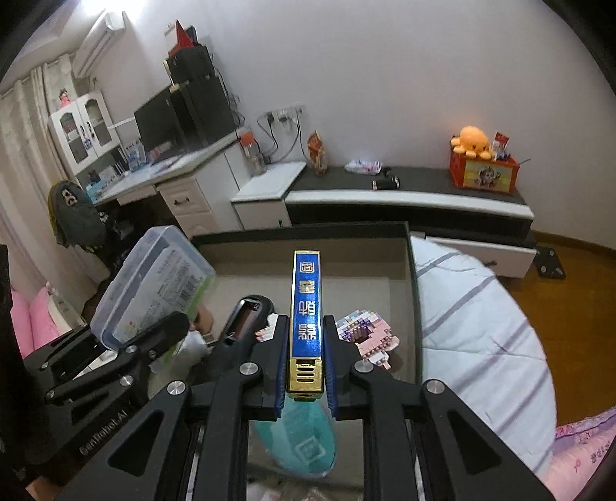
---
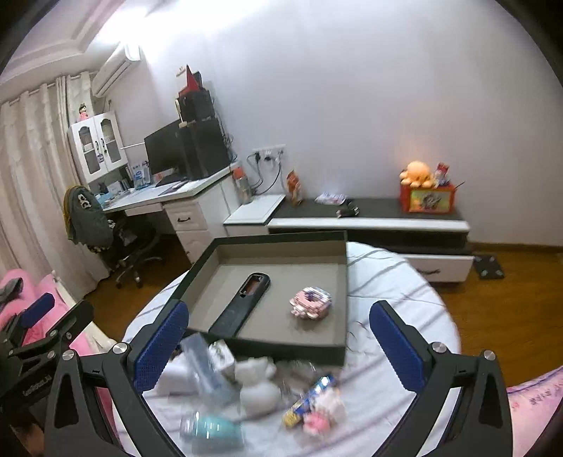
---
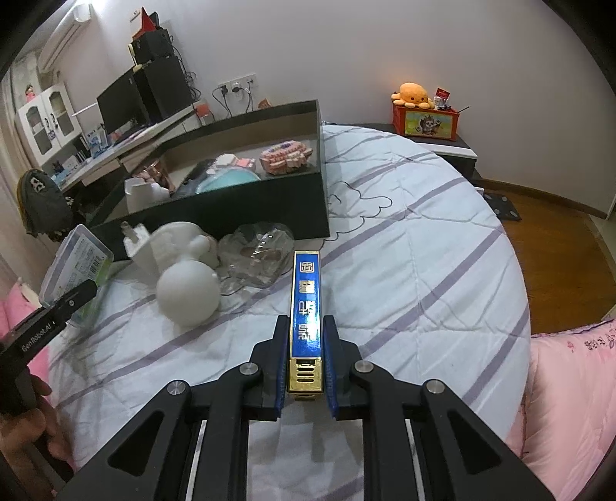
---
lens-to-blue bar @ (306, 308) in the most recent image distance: 10.9 centimetres.
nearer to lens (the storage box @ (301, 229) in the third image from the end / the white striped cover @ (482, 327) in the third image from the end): The white striped cover.
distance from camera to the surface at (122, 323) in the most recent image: 15.9 centimetres.
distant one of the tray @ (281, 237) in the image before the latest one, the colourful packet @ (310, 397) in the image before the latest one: The tray.
